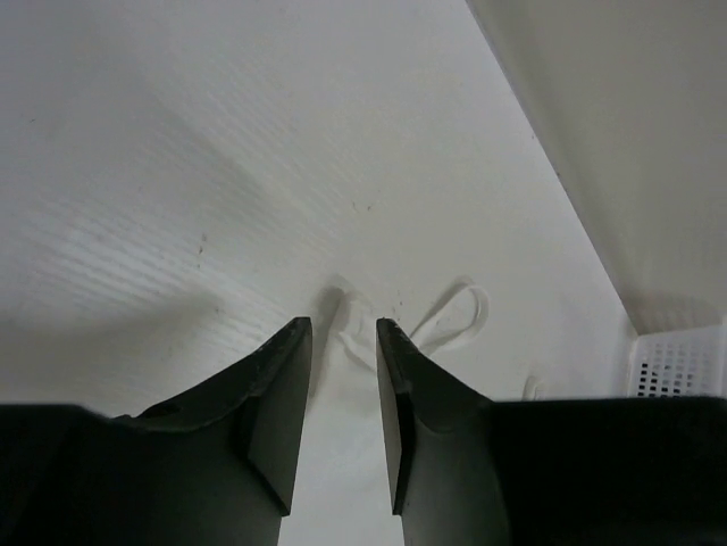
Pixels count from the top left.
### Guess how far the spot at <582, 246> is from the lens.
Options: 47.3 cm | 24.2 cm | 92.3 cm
47.3 cm

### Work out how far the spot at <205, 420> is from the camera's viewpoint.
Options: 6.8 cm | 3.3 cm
6.8 cm

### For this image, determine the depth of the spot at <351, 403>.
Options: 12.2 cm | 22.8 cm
22.8 cm

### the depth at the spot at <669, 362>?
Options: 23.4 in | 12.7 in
23.4 in

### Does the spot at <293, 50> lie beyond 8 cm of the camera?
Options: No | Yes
Yes

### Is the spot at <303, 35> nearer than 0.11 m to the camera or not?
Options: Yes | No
No

